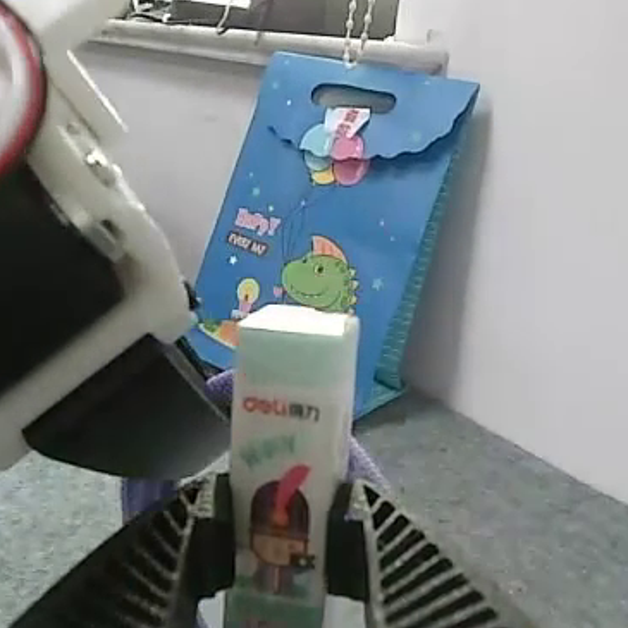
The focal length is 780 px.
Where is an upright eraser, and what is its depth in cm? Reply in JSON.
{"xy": [291, 400], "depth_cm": 12.2}
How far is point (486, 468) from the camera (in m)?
0.513
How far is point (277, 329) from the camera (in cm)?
12.3
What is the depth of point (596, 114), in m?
0.513
